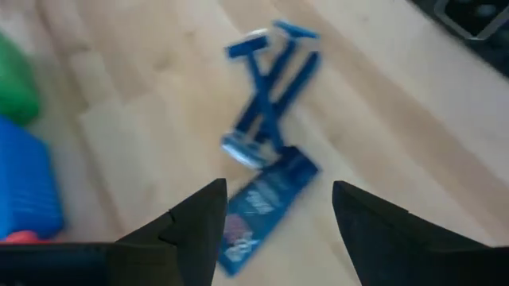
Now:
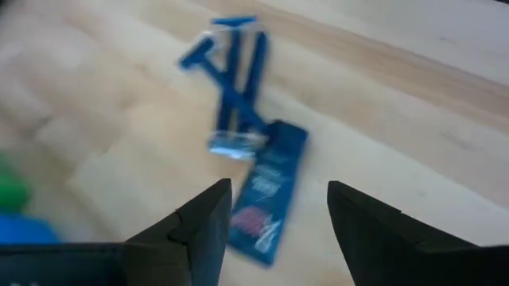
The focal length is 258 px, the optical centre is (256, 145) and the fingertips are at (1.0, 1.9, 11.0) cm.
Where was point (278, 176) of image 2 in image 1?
[275, 200]
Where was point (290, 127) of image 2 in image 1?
[304, 158]
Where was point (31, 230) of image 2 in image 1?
[30, 152]
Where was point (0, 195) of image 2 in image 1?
[15, 104]
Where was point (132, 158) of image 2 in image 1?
[146, 120]
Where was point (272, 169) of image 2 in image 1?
[271, 190]
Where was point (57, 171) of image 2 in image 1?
[74, 101]
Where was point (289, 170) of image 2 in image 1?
[286, 198]
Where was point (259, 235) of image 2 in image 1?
[234, 245]
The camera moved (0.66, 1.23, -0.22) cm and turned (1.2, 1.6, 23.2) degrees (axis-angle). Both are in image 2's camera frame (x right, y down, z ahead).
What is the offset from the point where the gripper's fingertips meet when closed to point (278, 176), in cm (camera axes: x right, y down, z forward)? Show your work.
Match in image 1: (275, 200)
Lens distortion: small
Corrected for the turn = (275, 200) rotated by (-1.2, -1.6, -23.2) degrees = (289, 195)
Disparity in y = 195 - 176 = 19 px
Pixels from centre = 195 - 145 = 50 px
Depth = (focal length * move down - pixels from centre * move ahead) / disparity = (258 * 1.23 - 50 * (-0.22)) / 19 = (317.34 - (-11)) / 19 = 328.34 / 19 = 17.3 cm
Right of the camera = (x - centre x) * depth / focal length = (278 - 256) * 17.3 / 258 = 1.5 cm
Down from the camera = (y - centre y) * depth / focal length = (176 - 145) * 17.3 / 258 = 2.1 cm
From the fingertips = (right, down, depth) - fingertips = (1.5, 2.1, 17.3) - (1.0, 1.9, 11.0) = (0.5, 0.2, 6.3) cm
Between the fingers? no
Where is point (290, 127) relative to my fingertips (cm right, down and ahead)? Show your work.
Match in image 1: (304, 158)
Lens distortion: small
Corrected for the turn = (304, 158) rotated by (-1.2, -1.6, -23.2) degrees = (299, 145)
Disparity in y = 145 - 127 = 18 px
Pixels from centre = 145 - 145 = 0 px
Depth = (focal length * move down - pixels from centre * move ahead) / disparity = (258 * 1.23 - 0 * (-0.22)) / 18 = (317.34 - 0) / 18 = 317.34 / 18 = 17.6 cm
Right of the camera = (x - centre x) * depth / focal length = (290 - 256) * 17.6 / 258 = 2.3 cm
Down from the camera = (y - centre y) * depth / focal length = (127 - 145) * 17.6 / 258 = -1.2 cm
From the fingertips = (right, down, depth) - fingertips = (2.3, -1.2, 17.6) - (1.0, 1.9, 11.0) = (1.3, -3.1, 6.6) cm
Between the fingers? no
